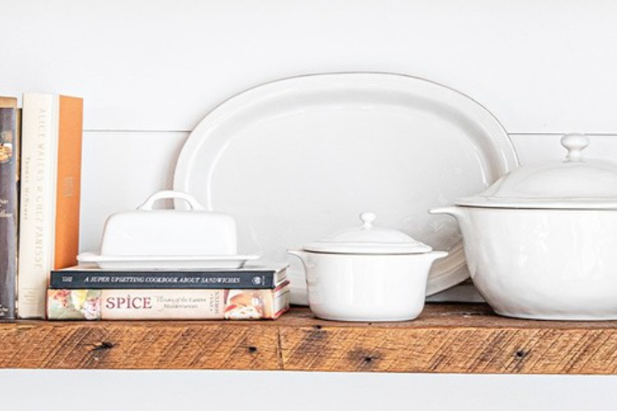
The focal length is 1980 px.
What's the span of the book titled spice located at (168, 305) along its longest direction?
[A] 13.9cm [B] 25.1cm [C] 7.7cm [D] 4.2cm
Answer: [B]
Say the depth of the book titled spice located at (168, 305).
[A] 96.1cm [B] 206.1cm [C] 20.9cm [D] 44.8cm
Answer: [B]
